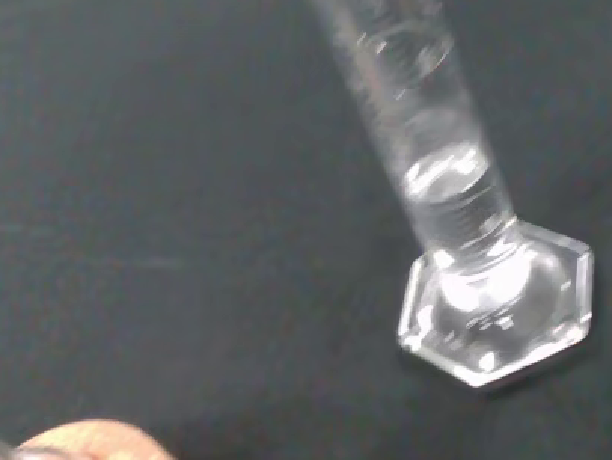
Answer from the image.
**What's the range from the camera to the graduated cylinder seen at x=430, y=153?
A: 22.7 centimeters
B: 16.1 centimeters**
A

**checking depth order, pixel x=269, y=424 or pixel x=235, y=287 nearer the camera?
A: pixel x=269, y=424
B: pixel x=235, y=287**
A

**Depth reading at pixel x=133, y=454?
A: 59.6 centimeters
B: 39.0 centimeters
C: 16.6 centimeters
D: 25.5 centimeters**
D

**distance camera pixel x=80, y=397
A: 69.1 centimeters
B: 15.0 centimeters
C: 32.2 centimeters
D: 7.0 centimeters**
C

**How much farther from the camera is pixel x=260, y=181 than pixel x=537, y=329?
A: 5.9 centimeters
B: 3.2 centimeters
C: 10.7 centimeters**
C

